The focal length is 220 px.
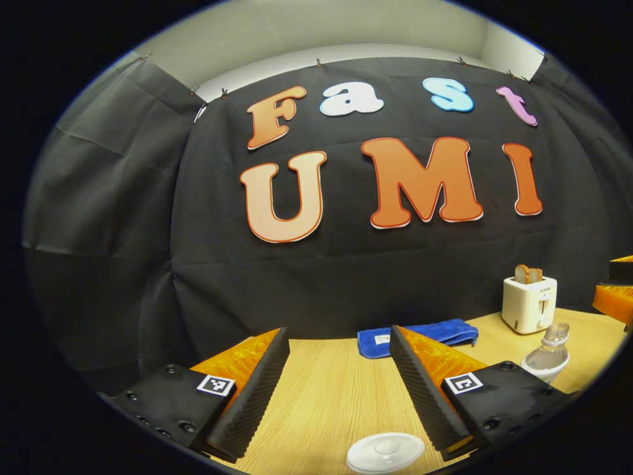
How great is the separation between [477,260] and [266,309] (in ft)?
2.339

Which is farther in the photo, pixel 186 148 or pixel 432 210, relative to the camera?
pixel 186 148

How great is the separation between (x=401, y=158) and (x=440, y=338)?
608 millimetres

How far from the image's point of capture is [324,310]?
63.9 centimetres

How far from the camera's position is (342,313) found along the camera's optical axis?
626 millimetres

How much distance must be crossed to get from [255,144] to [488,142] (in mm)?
843

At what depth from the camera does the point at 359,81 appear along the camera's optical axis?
0.619 metres

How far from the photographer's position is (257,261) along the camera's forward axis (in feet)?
2.211

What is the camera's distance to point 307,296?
649 mm

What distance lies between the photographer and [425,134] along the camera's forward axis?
1.781 feet

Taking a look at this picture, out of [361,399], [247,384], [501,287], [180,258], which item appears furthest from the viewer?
[180,258]

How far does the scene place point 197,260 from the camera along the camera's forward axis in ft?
2.213

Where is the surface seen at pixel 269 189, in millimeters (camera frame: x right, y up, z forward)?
(-159, 180, 676)

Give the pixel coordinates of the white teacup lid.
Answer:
[385,452]

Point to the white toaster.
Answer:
(529, 303)

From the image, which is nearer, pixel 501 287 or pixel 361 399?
pixel 361 399

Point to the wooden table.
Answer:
(322, 402)

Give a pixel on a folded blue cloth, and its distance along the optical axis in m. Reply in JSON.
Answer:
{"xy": [446, 332], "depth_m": 0.452}

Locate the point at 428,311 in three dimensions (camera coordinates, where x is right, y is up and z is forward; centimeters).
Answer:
(34.5, -26.2, 55.2)

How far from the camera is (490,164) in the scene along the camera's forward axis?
1.573 ft

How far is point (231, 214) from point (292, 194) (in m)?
0.229
